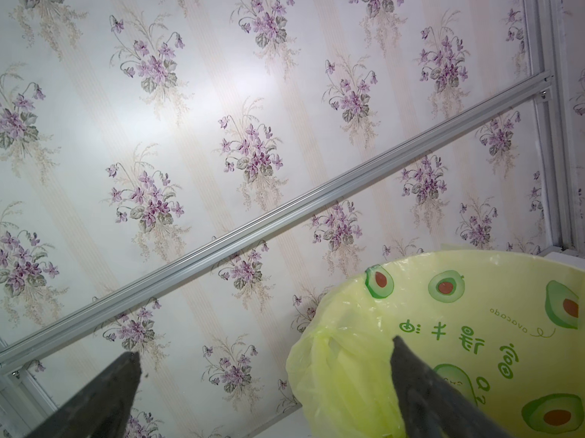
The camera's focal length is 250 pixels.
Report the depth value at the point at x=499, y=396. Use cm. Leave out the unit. 32.7
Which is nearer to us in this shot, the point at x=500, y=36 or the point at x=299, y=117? point at x=299, y=117
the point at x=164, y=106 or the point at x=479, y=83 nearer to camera point at x=164, y=106
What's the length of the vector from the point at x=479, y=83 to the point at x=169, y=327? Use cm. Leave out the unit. 81.5
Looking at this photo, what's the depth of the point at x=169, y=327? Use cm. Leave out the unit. 45.7
